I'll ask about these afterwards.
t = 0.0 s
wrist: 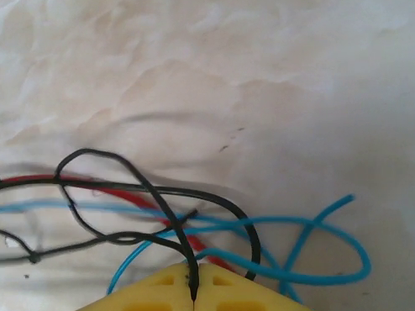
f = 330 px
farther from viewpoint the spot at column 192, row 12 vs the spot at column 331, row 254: the spot at column 192, row 12
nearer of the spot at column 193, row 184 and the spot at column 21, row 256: the spot at column 193, row 184
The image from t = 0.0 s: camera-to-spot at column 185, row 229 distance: 113 mm
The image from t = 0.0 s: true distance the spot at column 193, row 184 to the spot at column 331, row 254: 48 mm
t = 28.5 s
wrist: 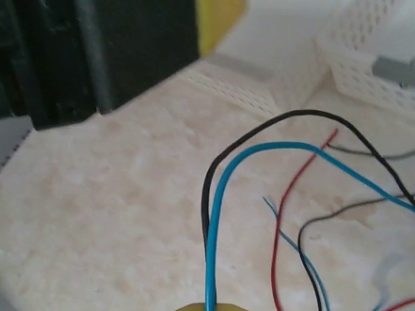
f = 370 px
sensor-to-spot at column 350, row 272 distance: 313 mm
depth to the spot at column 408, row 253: 303 mm
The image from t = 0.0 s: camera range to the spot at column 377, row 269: 93 mm
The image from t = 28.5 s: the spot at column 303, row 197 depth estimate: 367 mm
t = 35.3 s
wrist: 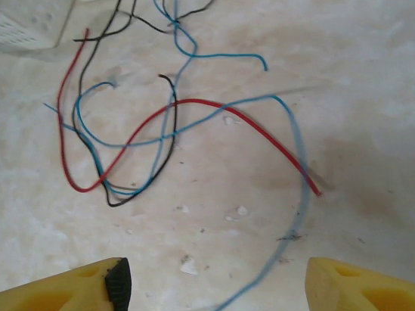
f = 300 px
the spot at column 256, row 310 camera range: 187 mm
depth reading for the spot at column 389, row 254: 164 mm
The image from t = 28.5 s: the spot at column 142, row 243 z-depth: 415 mm
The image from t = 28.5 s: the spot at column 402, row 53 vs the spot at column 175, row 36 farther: the spot at column 402, row 53
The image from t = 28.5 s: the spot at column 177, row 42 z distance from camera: 115 mm
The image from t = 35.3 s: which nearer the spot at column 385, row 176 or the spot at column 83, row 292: the spot at column 83, row 292
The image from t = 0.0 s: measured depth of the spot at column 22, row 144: 143 mm
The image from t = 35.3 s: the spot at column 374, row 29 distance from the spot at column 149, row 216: 220 mm
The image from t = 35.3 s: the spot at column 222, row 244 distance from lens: 211 mm
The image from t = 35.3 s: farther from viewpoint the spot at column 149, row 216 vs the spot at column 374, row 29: the spot at column 149, row 216
